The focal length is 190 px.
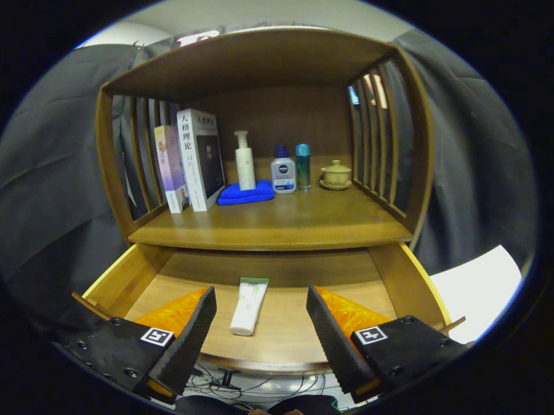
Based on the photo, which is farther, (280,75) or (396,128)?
(280,75)

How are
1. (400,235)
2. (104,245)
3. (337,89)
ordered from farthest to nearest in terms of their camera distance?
(104,245) > (337,89) > (400,235)

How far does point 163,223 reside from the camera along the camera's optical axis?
349 millimetres

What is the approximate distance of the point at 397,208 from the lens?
1.001 feet

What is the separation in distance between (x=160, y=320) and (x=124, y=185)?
912mm

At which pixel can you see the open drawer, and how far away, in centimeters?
(410,282), 20.5 centimeters

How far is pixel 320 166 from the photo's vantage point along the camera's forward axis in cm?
55.8

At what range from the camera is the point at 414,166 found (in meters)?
0.222

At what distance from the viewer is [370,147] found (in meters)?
0.393

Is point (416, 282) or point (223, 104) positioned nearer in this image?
point (416, 282)

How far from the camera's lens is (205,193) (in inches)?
15.77

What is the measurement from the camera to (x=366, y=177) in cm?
45.1

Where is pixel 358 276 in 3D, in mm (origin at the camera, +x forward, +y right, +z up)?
(326, 163, -154)

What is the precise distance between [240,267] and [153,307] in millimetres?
212

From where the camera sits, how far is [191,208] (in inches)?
16.76

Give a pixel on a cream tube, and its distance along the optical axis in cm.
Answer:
(249,305), 25.1 cm

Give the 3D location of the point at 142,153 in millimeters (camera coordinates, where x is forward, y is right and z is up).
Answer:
(349, -316, 155)

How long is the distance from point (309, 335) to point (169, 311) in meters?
0.225

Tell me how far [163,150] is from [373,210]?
46.9cm
